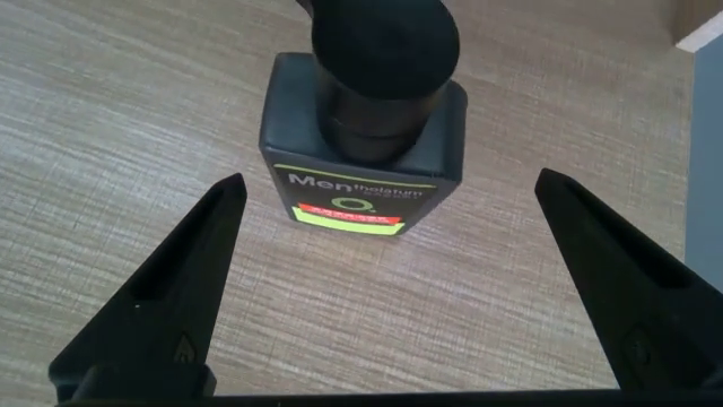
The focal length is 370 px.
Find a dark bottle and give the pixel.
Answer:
<364, 135>
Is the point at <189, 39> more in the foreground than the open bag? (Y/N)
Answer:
not in this picture
